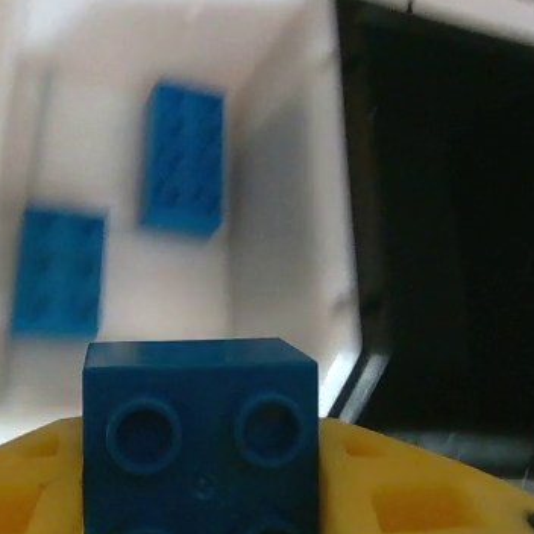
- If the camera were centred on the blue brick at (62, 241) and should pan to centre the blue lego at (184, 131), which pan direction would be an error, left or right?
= left
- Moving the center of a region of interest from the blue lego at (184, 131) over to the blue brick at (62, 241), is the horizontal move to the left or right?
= left
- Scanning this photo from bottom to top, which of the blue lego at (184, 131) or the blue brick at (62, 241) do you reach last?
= the blue lego
